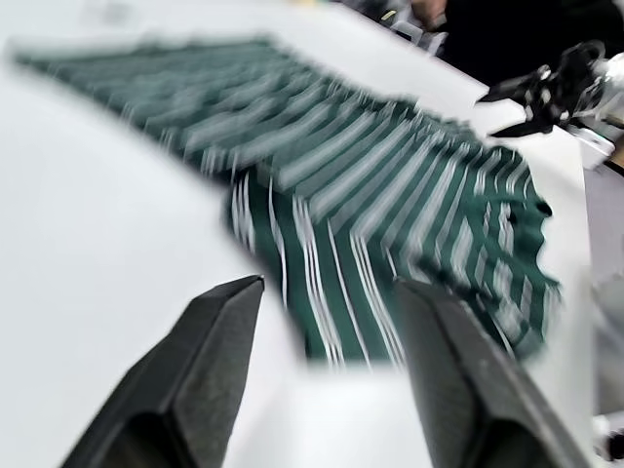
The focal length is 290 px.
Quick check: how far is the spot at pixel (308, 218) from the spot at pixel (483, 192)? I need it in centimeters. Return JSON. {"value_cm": 23.2}
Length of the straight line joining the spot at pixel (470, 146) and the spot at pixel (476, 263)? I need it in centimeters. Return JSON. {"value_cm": 25.1}
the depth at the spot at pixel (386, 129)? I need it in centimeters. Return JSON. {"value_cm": 37.9}
